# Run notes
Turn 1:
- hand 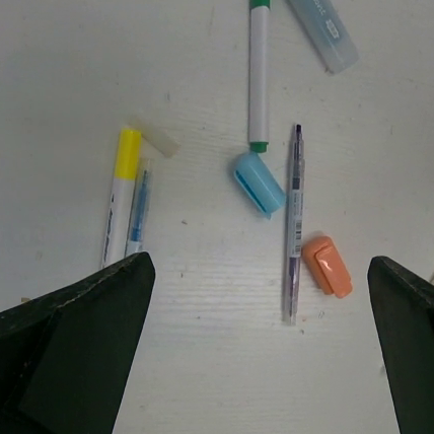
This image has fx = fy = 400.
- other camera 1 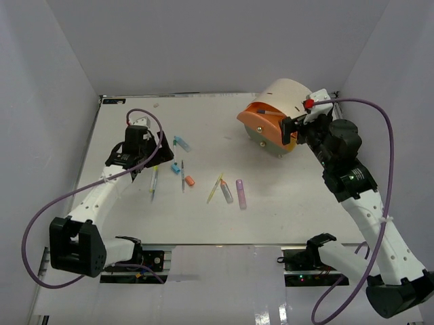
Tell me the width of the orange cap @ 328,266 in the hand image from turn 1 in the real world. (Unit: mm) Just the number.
24
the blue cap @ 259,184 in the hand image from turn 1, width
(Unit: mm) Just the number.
21
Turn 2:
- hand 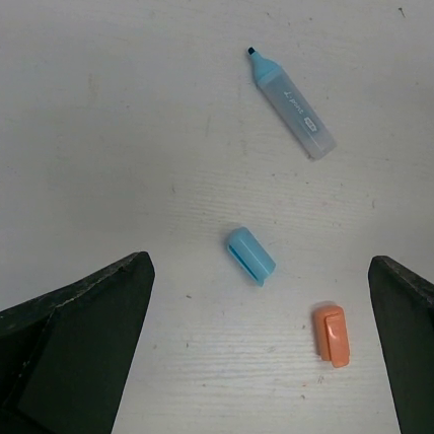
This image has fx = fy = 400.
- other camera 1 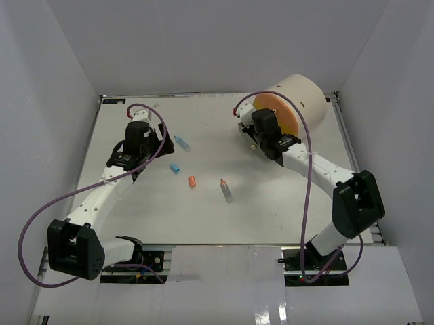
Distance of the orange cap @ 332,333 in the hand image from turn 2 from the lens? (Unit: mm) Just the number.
312
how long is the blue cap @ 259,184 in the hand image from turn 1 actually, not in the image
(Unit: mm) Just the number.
42
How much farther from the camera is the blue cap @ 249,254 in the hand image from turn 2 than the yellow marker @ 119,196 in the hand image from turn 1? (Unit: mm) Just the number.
50
